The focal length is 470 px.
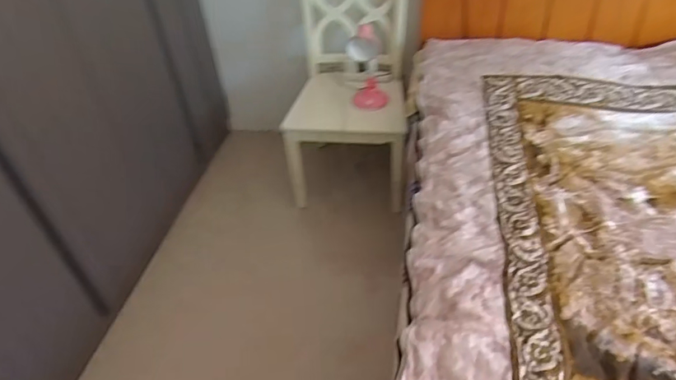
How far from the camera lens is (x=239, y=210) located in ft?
6.960

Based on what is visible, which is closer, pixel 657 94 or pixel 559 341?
pixel 559 341

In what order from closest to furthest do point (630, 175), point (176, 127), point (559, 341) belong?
point (559, 341), point (630, 175), point (176, 127)

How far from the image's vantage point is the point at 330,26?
6.534 ft

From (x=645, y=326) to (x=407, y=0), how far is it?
1473mm

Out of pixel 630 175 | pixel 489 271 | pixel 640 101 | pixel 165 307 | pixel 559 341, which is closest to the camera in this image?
pixel 559 341

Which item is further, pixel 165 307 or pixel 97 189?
pixel 165 307

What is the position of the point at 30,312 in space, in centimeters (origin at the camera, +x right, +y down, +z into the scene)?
(-84.7, 33.7, 136.4)

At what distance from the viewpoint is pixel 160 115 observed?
1.848m

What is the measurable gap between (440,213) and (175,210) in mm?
1210

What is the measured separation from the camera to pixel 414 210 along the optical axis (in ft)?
3.998

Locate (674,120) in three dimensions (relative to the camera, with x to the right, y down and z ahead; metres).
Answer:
(1.112, -0.229, 1.480)

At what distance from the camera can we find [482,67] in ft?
5.325

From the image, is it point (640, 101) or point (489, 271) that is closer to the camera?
point (489, 271)

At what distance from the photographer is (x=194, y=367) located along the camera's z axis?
5.690 ft

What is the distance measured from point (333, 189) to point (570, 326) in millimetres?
1235

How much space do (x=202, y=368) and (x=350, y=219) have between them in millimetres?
813

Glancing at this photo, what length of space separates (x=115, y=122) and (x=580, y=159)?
1.494 m

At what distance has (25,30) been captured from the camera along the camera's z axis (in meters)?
1.261

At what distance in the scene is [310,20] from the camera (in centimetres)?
197.7

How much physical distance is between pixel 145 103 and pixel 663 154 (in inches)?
67.80

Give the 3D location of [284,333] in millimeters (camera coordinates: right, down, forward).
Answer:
(-216, 585, 1948)

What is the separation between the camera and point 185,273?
1860mm
